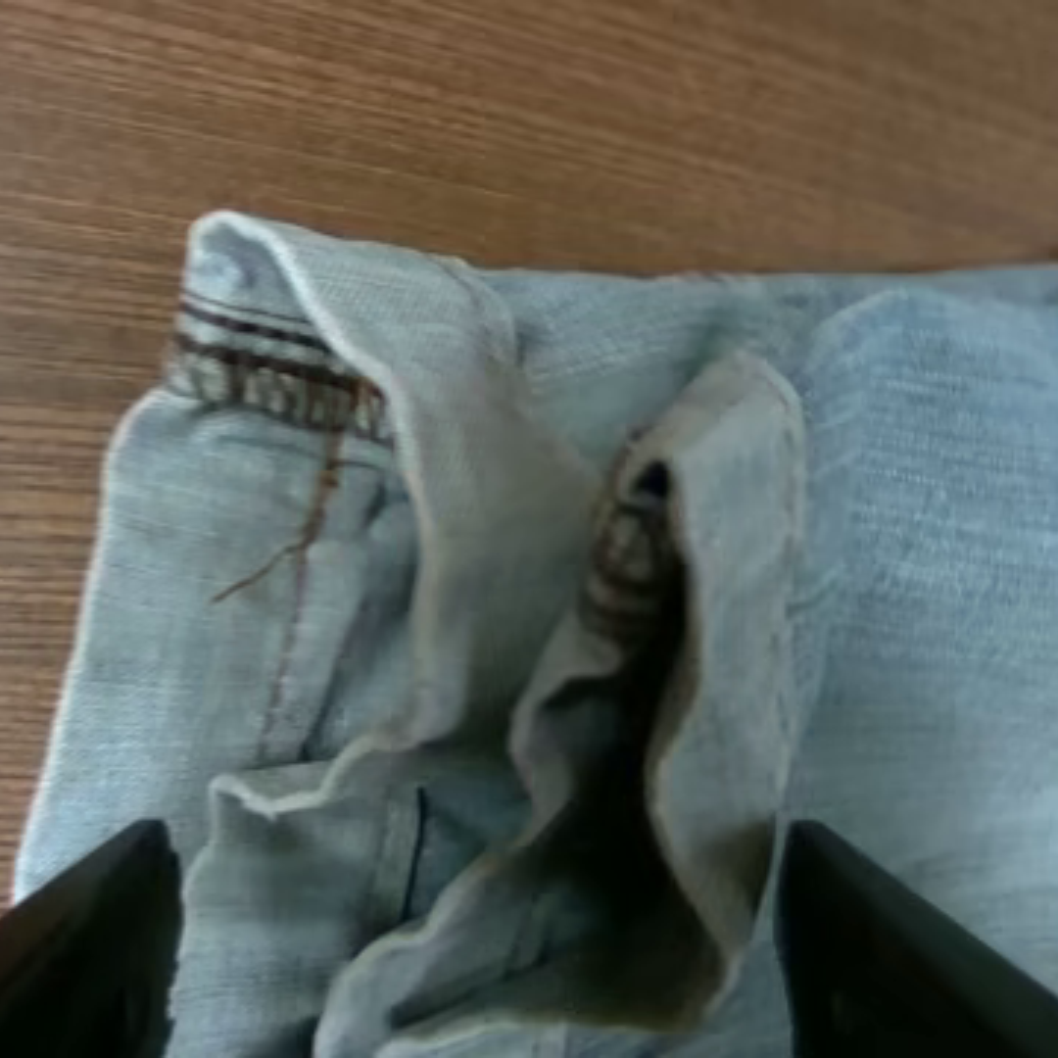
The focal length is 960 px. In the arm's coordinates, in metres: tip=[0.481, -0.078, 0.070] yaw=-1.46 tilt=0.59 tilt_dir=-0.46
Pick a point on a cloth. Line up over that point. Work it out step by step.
Cloth: pixel (944, 568)
Going straight down, the gripper lands at: (382, 780)
Error right in the image ≈ 0.096 m
Error up in the image ≈ 0.030 m
Image right, in the arm's axes = (cos(yaw), sin(yaw)) = (cos(-1.46), sin(-1.46)) = (0.111, -0.994)
Image up, in the arm's axes = (-sin(yaw), cos(yaw)) = (0.994, 0.111)
Move = error right * image right + error up * image up = 0.096 * (0.111, -0.994) + 0.030 * (0.994, 0.111) = (0.040, -0.092) m
Goal = tip + move = (0.481, -0.078) + (0.040, -0.092) = (0.521, -0.170) m
Distance to move = sqrt(0.040^2 + (-0.092)^2) = 0.100 m
Lined up before moving (within 0.02 m)? 0.100 >= 0.02, so no
